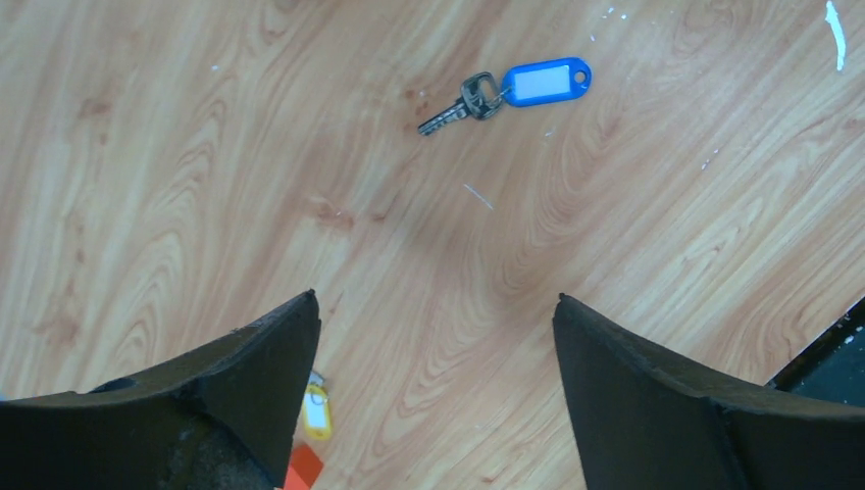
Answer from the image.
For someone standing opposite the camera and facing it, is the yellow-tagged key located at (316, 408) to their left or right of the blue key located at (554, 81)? right
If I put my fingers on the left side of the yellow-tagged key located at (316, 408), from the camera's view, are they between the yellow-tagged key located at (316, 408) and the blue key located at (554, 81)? no
